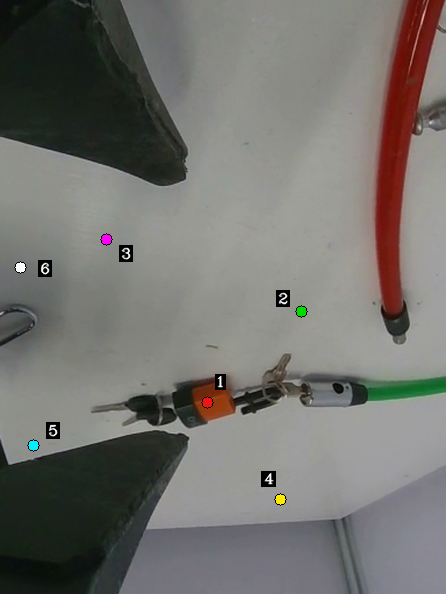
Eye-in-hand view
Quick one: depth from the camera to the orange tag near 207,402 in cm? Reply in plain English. Looks like 34.8 cm.
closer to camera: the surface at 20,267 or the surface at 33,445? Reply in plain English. the surface at 20,267
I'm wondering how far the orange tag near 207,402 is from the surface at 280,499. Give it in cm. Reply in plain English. Looks like 41.6 cm.
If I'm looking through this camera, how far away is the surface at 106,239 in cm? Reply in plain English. Maybe 23.1 cm.
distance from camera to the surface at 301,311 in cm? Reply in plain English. It's 29.9 cm away.
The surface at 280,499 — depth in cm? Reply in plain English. 68.4 cm.
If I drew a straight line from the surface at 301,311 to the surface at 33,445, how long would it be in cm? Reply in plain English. Straight line: 29.2 cm.
